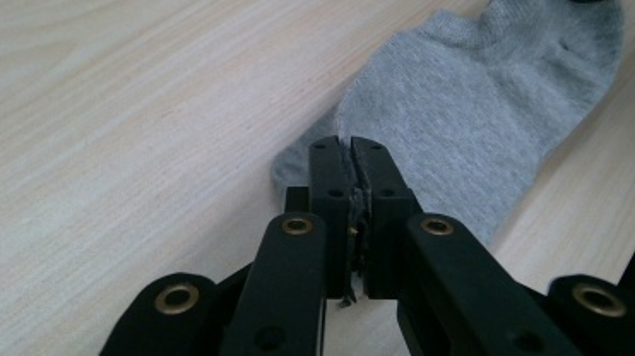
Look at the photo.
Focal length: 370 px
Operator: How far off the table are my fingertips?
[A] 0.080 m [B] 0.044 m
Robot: [B] 0.044 m
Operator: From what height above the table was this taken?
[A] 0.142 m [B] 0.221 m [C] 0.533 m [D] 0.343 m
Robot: [A] 0.142 m
